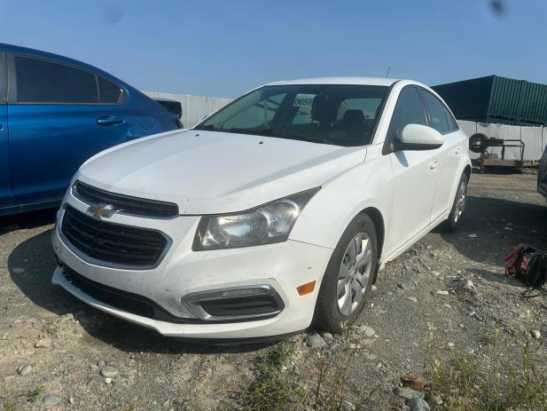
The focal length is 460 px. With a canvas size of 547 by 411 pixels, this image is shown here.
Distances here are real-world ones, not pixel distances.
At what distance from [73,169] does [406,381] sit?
3.21 meters

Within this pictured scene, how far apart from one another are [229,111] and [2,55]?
1.87 m

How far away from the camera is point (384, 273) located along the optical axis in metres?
3.77

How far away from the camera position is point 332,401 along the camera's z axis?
81.8 inches

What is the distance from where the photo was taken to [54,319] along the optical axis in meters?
2.68

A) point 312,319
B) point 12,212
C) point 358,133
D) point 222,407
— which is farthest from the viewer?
point 12,212

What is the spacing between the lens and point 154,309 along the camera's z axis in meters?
2.27

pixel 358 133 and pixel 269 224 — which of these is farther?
pixel 358 133

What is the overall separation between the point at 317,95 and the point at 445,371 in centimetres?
224

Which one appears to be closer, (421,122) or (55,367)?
(55,367)

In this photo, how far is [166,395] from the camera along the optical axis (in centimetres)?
213

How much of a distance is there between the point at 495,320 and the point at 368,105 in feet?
5.64

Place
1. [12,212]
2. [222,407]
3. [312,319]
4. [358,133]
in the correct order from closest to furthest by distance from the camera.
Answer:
[222,407] → [312,319] → [358,133] → [12,212]

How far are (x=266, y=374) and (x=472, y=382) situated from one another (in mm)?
1027

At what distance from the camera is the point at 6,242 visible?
3.89 metres

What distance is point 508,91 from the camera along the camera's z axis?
18.6 m

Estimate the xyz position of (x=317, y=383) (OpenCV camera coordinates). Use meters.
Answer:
(0.22, 0.86, 2.24)

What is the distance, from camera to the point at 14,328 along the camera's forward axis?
8.37ft

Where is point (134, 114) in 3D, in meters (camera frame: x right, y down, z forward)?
(-1.37, -0.90, 4.57)

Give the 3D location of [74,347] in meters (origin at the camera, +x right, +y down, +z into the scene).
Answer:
(-1.05, 0.75, 2.46)

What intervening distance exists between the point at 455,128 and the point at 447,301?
2.37 meters

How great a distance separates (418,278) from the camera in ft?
12.3
